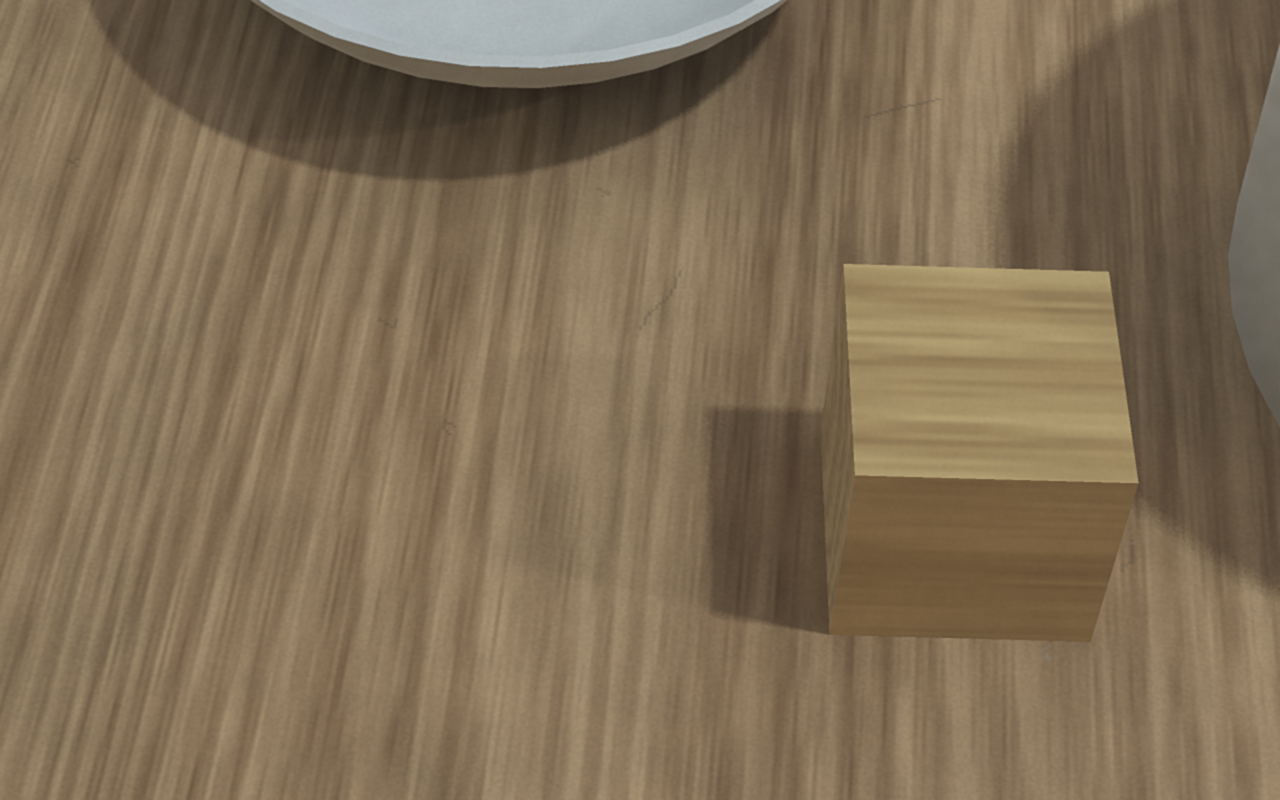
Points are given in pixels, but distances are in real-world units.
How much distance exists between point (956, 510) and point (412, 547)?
0.097m

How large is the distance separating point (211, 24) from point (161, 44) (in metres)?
0.011

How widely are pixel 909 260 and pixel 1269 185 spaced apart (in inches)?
2.75

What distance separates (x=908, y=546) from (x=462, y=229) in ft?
0.400

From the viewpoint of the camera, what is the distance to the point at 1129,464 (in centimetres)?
40.5

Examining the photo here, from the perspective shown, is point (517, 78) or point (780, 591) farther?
point (517, 78)

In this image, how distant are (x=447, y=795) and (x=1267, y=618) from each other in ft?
0.470

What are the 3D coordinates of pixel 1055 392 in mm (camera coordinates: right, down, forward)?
(67, -1, 414)

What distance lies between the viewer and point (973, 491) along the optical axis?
1.329 ft

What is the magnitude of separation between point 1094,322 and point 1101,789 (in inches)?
2.99

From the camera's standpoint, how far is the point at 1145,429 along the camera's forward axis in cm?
46.7

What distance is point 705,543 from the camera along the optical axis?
44.8 centimetres

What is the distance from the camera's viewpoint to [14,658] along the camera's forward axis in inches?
16.86

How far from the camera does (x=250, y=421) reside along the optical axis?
46.1 centimetres

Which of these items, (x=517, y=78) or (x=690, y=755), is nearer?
(x=690, y=755)

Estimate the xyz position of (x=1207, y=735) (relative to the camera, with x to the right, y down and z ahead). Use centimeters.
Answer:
(9.4, 5.5, 42.6)

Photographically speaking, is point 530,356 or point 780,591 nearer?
point 780,591

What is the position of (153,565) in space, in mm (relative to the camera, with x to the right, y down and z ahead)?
(-83, 28, 441)

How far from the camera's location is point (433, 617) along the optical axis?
0.436 metres

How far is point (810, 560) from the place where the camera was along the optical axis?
44.6 cm

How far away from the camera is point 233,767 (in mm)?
417
